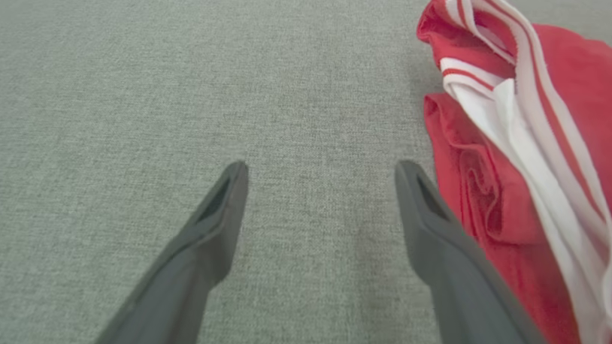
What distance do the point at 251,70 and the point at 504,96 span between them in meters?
0.136

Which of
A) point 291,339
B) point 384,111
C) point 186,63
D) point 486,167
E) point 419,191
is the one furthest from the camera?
point 186,63

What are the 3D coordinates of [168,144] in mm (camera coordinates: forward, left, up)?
(180, 67, 13)

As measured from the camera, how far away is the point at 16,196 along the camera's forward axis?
163 mm

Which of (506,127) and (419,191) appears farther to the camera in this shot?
(506,127)

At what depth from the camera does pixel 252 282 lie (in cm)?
13.9

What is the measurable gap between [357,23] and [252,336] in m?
0.212

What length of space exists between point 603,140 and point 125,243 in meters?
0.207

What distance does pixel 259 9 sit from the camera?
0.887ft

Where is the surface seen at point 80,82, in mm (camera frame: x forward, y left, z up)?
(213, 132, 53)

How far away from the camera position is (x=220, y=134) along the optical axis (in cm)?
18.3

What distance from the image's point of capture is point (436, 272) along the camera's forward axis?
0.269ft

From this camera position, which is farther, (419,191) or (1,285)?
(1,285)

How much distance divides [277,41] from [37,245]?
6.74 inches

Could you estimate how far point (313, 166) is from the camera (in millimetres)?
170

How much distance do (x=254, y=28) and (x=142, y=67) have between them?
79 millimetres

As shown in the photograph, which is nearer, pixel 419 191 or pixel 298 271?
pixel 419 191

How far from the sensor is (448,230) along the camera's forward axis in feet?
0.272

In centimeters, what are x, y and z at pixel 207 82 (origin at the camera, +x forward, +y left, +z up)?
(20.9, 5.6, 5.2)

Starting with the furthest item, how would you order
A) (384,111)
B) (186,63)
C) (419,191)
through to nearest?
(186,63) > (384,111) > (419,191)

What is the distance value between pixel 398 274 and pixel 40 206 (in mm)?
154

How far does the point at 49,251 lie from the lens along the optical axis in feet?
0.482

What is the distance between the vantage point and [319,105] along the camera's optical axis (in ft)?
0.641
